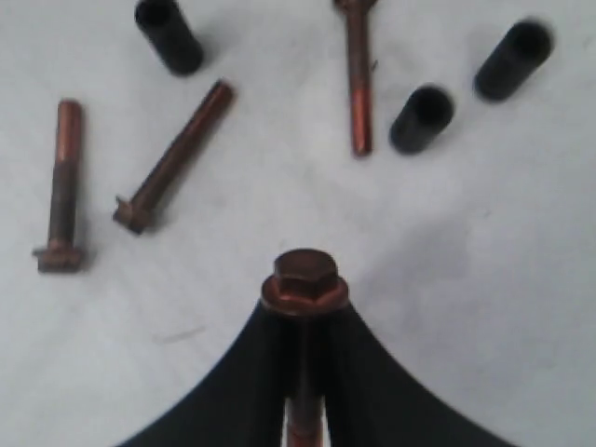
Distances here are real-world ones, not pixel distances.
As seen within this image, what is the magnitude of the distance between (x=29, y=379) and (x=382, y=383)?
187mm

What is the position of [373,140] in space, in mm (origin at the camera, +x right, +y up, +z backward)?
(35, 30, -216)

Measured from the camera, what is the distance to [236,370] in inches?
3.19

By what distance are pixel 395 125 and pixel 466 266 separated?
71mm

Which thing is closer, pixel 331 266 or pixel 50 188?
pixel 331 266

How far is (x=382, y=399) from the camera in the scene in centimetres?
7.2

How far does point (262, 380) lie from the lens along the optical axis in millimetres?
78

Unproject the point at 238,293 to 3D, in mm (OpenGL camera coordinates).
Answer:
(-27, -41, -207)

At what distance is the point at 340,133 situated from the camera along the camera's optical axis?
217mm

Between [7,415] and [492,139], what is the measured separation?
24.8cm

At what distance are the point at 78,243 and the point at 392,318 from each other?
146mm

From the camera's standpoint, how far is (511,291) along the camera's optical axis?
8.10 inches

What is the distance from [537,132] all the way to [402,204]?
0.071m

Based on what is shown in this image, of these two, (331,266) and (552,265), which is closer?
(331,266)

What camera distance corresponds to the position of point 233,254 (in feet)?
0.687

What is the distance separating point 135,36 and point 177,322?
13.8 centimetres

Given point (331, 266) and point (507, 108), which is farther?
point (507, 108)

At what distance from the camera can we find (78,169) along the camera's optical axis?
21.6cm

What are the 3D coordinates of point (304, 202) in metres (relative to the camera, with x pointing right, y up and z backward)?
(0.003, 0.001, -0.213)

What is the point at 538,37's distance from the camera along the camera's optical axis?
19.2 centimetres

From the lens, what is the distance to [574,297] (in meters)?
0.205
